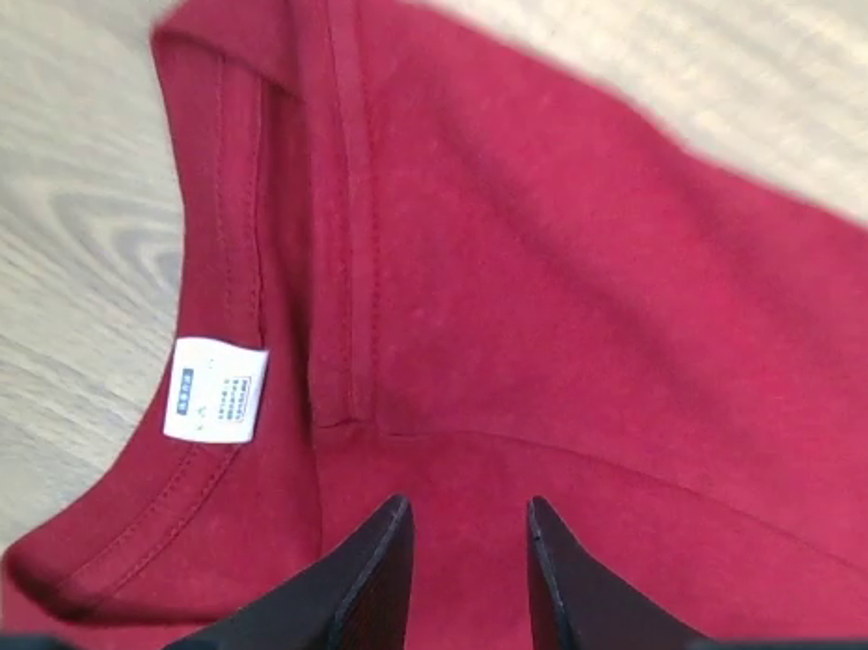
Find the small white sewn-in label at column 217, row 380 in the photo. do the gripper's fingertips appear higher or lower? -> lower
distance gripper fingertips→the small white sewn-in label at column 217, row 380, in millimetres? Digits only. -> 79
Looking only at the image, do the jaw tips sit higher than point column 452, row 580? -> yes
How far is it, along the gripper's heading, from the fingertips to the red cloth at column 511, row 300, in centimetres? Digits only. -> 6.3
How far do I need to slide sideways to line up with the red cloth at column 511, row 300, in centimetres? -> 1.0 right
